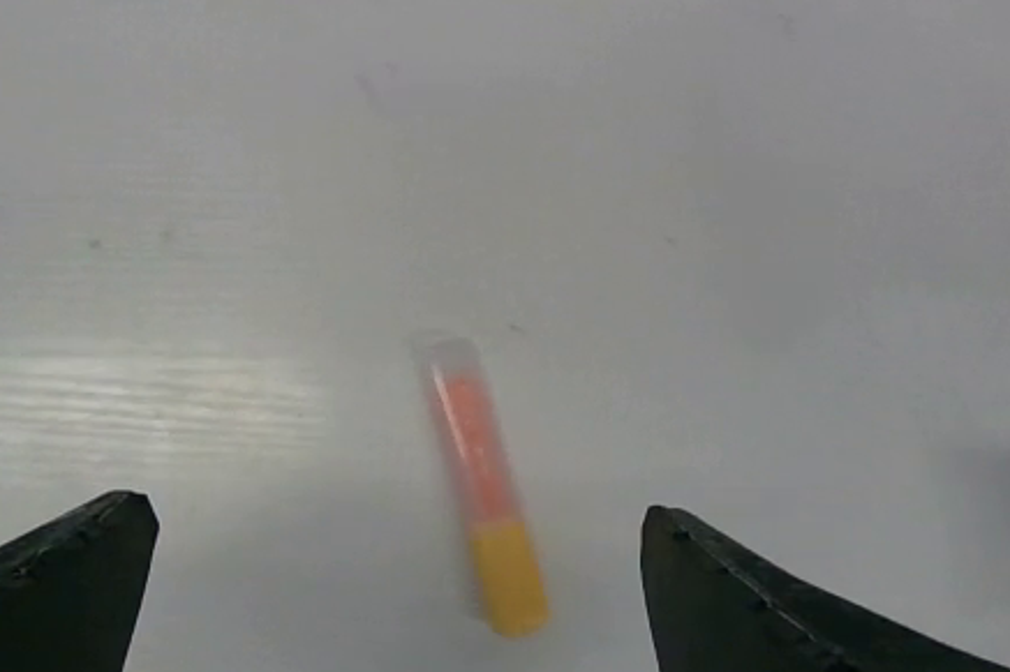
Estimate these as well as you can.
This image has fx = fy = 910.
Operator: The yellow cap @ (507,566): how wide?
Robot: About 0.024 m.
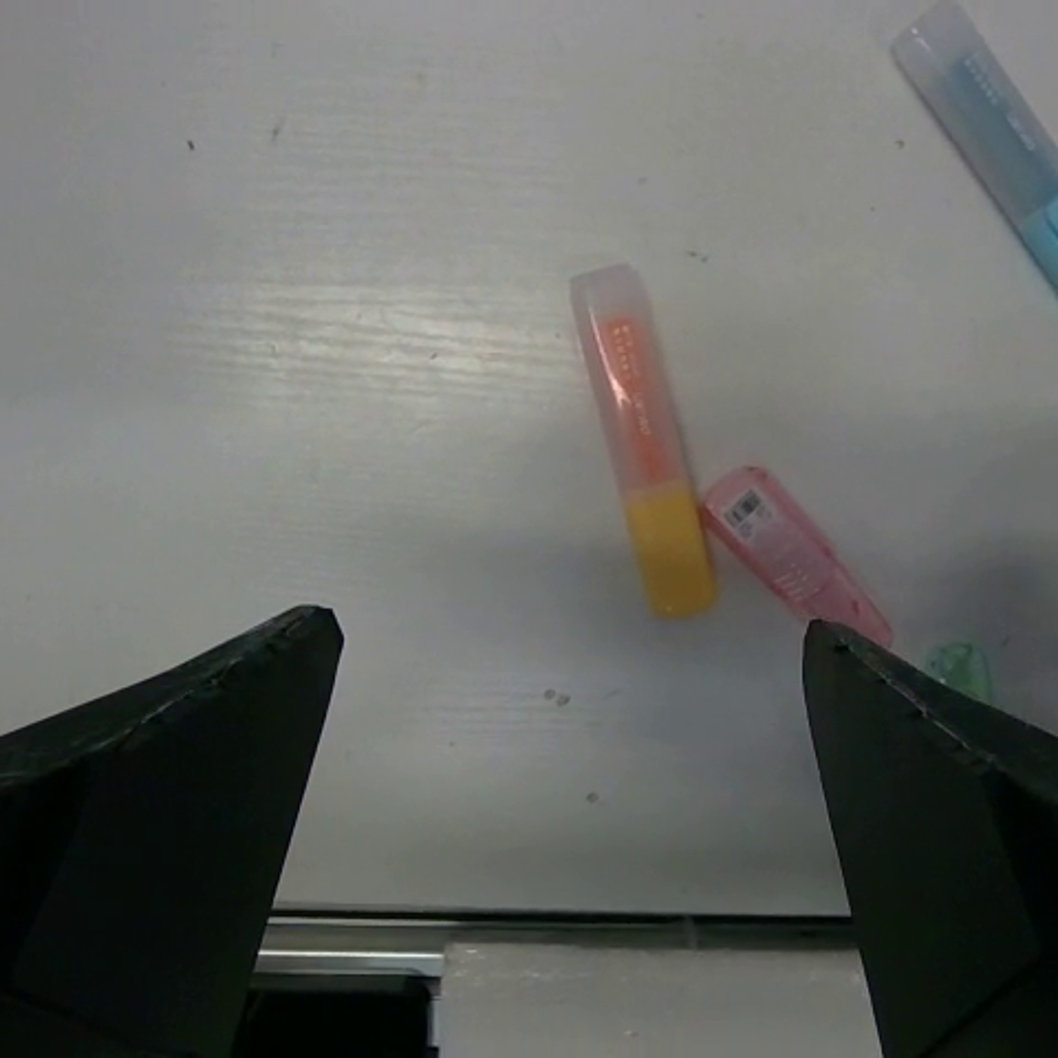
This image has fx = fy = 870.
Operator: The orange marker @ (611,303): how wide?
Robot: About 0.023 m.
